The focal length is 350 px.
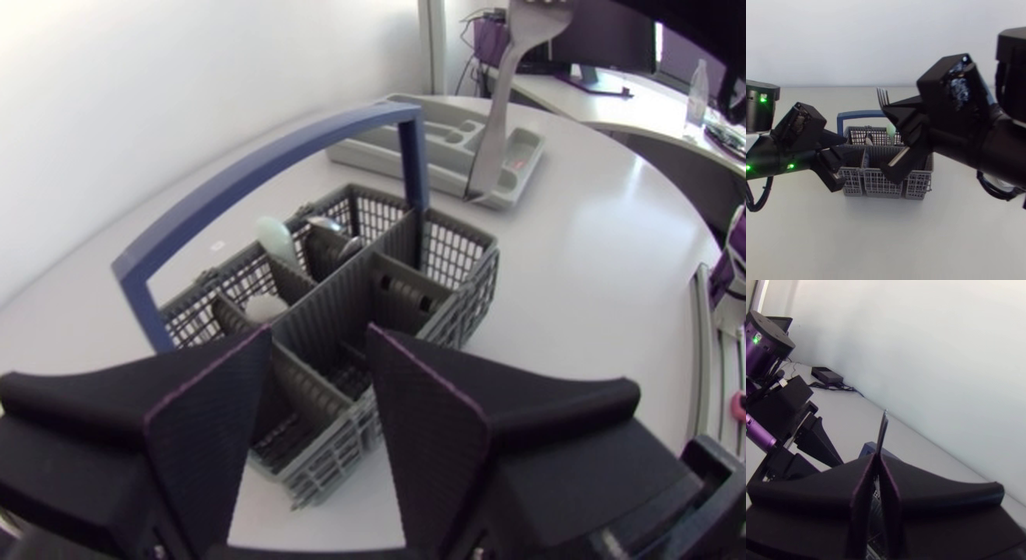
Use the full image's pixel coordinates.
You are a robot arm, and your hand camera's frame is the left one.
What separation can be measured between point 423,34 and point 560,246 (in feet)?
2.379

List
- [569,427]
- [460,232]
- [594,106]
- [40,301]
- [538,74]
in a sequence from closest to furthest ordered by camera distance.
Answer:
[569,427]
[460,232]
[40,301]
[594,106]
[538,74]

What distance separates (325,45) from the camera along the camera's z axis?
78.6cm

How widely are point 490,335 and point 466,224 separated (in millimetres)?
125

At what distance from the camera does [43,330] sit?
1.092 ft

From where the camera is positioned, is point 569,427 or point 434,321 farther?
point 434,321

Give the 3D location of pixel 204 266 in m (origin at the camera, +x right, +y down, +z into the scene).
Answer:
(-0.217, -0.015, 0.419)

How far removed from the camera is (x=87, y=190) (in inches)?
18.06

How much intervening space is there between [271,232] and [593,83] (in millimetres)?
1464

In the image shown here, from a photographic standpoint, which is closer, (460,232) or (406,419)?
(406,419)

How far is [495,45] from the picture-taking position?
1.070m

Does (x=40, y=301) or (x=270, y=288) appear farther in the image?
(x=40, y=301)

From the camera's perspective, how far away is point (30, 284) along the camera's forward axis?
1.325 ft

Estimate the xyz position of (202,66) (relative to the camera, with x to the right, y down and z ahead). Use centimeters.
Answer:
(-32.7, -42.7, 54.7)

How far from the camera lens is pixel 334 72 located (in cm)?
85.8

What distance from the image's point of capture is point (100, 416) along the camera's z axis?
34 mm

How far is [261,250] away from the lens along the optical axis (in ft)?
0.859

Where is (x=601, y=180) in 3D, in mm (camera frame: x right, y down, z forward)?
(431, -172, 538)

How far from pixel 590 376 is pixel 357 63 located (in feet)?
3.289

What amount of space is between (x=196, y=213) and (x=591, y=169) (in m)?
0.690

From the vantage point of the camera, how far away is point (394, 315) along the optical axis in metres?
0.270

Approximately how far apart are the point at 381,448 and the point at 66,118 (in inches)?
25.75

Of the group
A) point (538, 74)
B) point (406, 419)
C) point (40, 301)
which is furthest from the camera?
point (538, 74)
